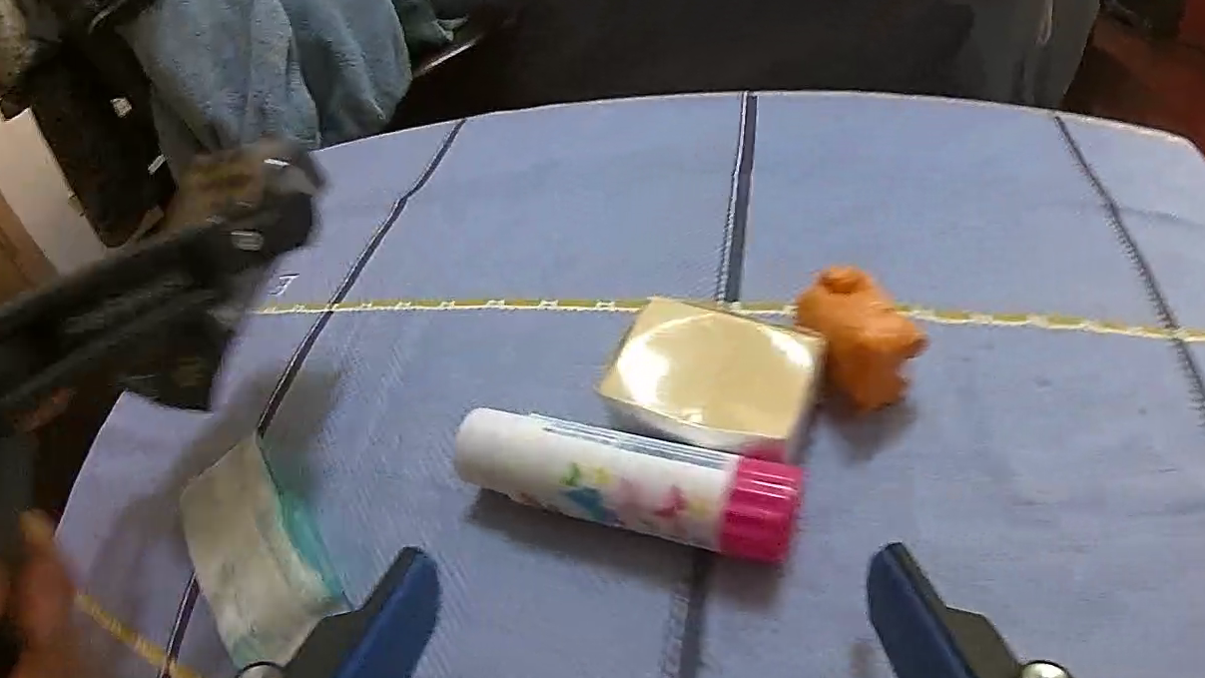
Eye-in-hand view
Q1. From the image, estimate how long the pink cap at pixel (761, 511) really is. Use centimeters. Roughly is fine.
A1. 2 cm

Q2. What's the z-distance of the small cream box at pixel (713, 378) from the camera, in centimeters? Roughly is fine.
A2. 15 cm

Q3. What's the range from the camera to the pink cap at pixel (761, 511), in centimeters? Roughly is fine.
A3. 13 cm

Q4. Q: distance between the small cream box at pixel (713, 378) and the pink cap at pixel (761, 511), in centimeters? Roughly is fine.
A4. 4 cm

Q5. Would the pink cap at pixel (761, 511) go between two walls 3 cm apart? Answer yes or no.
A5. yes

